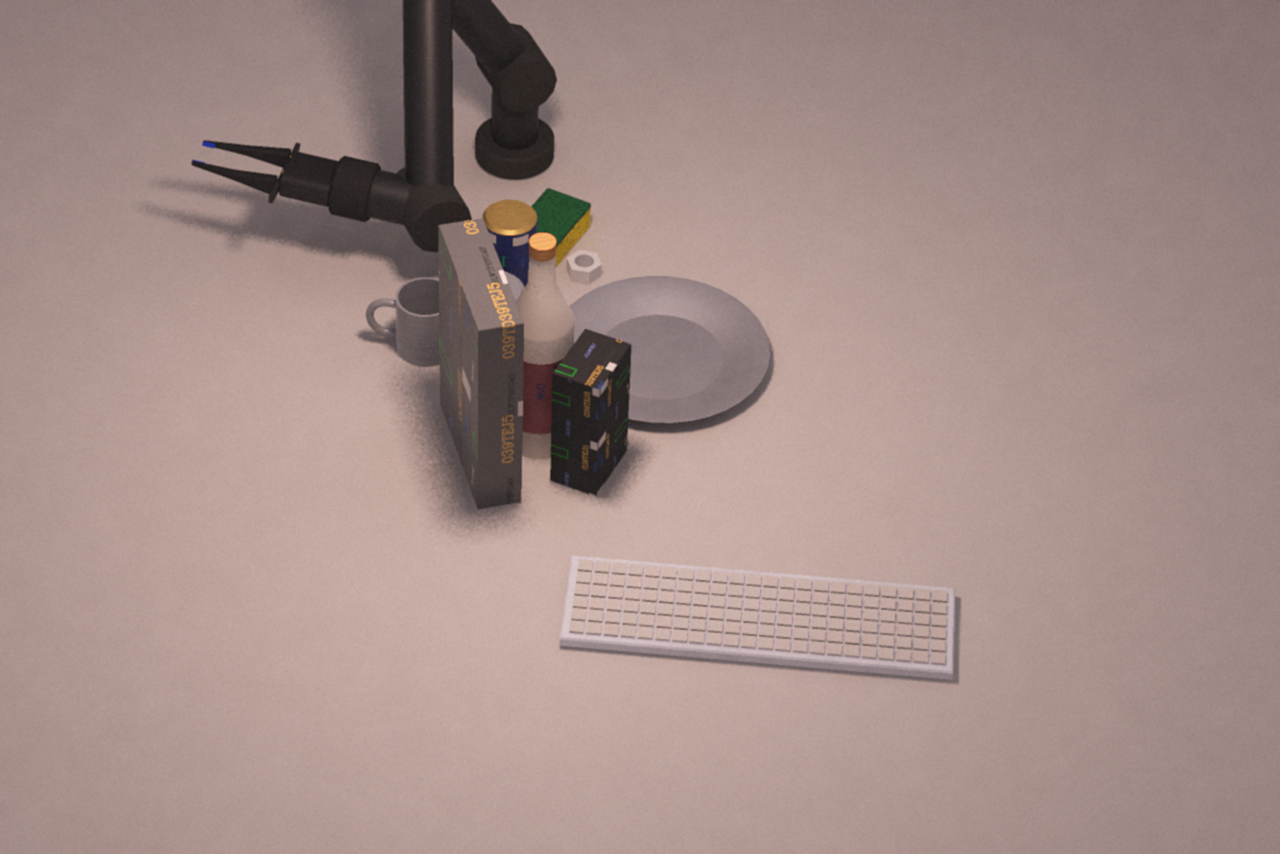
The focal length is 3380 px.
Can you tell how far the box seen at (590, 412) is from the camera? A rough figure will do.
about 3.8 metres
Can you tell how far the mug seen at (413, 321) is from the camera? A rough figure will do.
about 4.0 metres
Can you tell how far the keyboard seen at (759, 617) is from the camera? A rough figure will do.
about 3.8 metres
